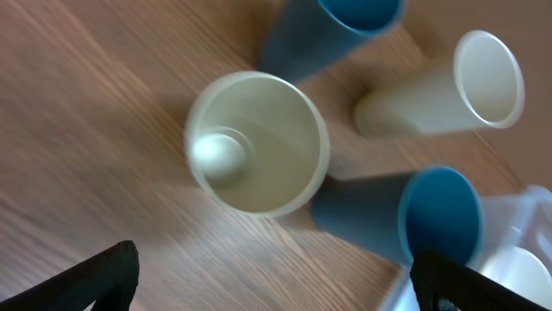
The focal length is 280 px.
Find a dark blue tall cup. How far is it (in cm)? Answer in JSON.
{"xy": [399, 214], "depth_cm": 21.2}
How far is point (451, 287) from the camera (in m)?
0.074
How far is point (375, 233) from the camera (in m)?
0.239
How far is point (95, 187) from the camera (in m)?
0.285
